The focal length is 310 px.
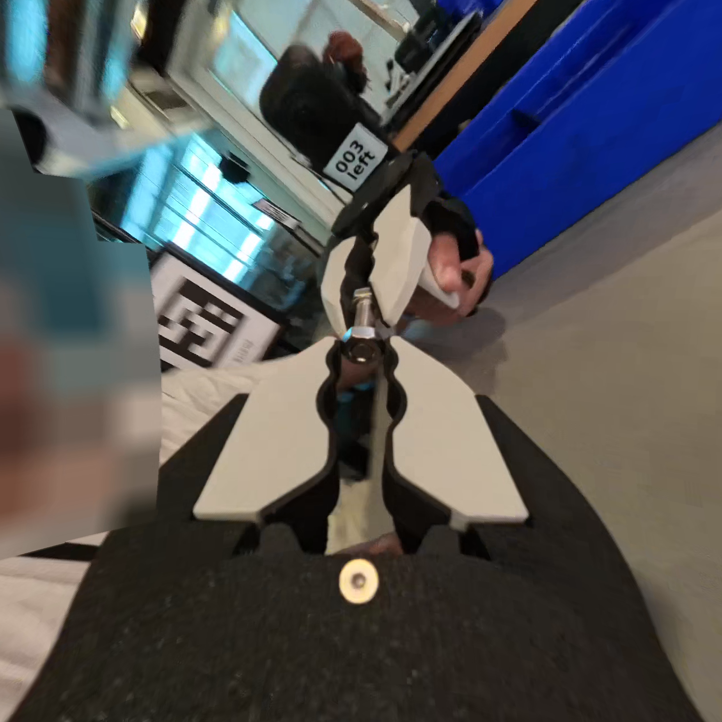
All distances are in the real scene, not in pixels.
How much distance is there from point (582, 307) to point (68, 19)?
4059mm

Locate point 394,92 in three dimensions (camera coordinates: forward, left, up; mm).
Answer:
(775, -81, 651)

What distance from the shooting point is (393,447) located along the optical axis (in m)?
0.08

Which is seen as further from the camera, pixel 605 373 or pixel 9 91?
pixel 9 91

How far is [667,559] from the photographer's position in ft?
0.46

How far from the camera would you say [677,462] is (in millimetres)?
156

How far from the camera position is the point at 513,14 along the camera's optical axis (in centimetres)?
48.2

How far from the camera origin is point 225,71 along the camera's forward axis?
4.07 meters

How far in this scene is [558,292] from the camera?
0.915ft

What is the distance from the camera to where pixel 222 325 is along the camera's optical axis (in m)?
0.70

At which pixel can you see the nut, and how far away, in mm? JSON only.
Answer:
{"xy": [359, 350], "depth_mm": 134}

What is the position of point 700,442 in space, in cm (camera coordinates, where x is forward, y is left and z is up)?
(15.4, -16.7, -4.1)

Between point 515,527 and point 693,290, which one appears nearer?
point 515,527

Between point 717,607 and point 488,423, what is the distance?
140 millimetres

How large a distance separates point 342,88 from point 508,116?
13.18 inches

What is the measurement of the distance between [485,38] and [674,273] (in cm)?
53.2

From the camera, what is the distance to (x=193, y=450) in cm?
7.6

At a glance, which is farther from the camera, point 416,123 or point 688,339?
point 416,123
